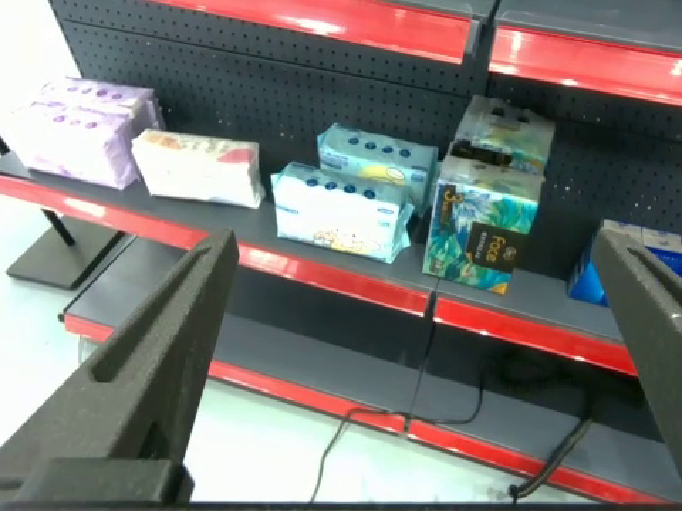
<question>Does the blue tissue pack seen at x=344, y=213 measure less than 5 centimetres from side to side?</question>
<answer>No.</answer>
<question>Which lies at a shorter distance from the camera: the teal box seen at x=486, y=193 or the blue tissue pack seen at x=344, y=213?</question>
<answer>teal box</answer>
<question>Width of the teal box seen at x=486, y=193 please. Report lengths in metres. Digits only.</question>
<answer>0.131</answer>
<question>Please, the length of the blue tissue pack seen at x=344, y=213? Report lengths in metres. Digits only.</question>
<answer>0.207</answer>
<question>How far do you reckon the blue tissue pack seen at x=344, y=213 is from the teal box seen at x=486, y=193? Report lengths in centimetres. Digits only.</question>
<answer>22.0</answer>
